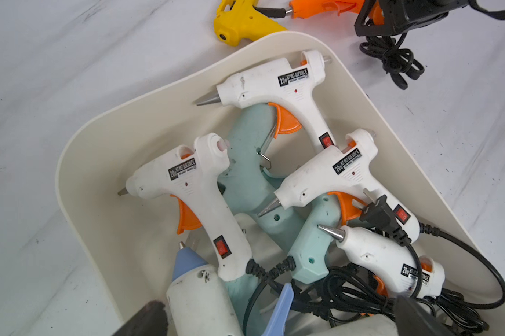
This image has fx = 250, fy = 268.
[request] Can you confirm the white glue gun at pixel (336, 171) lies to the right of the end effector?
[reply] yes
[request] From the fingertips, how far forward (along the gripper axis) is the white glue gun at pixel (336, 171) (inches)?
[reply] About 4.9 in along the axis.
